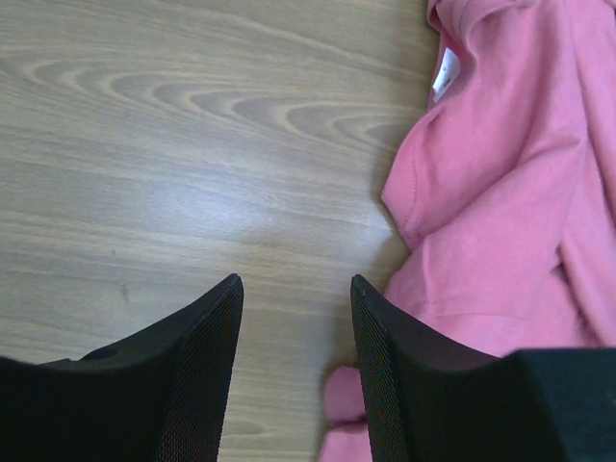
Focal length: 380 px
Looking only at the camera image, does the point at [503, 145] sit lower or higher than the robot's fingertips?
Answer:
higher
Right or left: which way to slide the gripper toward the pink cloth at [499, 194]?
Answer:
right
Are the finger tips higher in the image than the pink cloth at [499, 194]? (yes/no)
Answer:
no
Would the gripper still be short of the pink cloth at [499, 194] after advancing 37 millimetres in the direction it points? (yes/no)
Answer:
yes
